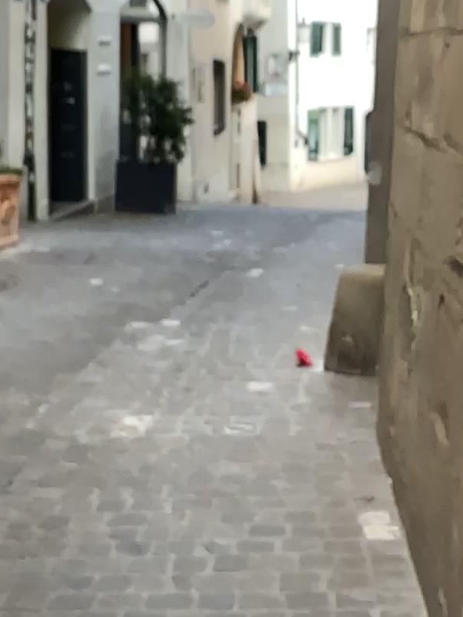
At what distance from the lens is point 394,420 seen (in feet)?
12.1

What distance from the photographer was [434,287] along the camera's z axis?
3.14 metres

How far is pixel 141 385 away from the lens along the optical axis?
5037 millimetres

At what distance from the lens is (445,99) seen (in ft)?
10.2

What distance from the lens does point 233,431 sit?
442 centimetres

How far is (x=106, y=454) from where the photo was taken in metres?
4.16
